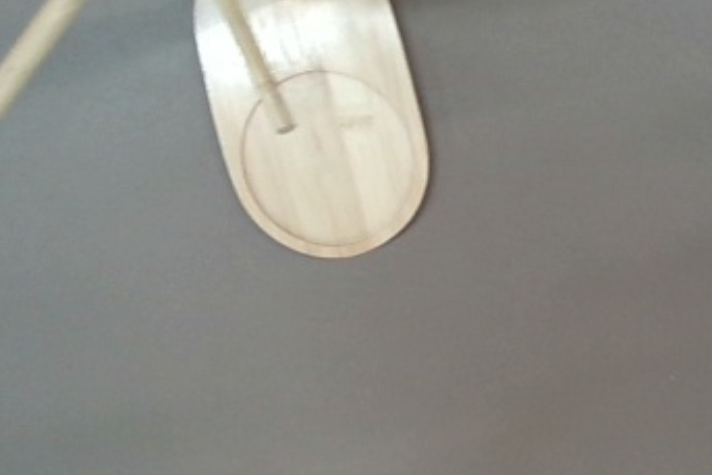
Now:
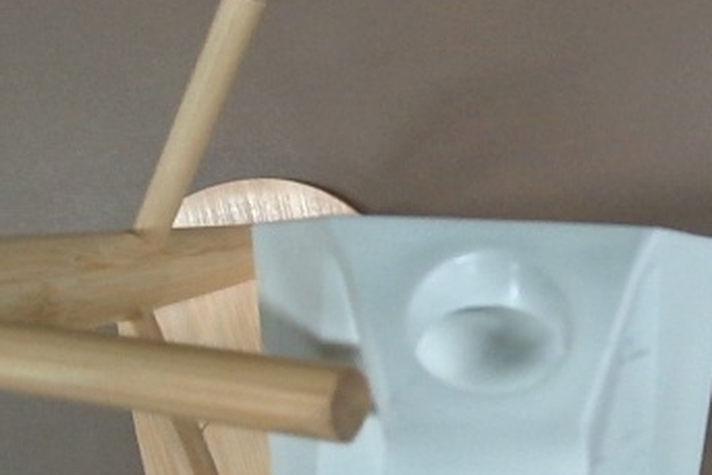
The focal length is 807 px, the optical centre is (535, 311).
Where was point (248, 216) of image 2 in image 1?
out of view
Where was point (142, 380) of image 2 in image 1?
out of view
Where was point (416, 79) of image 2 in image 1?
out of view
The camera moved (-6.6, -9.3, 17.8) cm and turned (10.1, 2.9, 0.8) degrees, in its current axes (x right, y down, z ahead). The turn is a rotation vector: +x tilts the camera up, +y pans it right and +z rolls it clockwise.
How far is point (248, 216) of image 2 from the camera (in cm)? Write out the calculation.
Same point in image 1: out of view, so can't triangulate
Estimated depth ≈ 35.4 cm
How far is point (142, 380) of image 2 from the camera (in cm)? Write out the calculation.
Same point in image 1: out of view, so can't triangulate
Estimated depth ≈ 10.5 cm
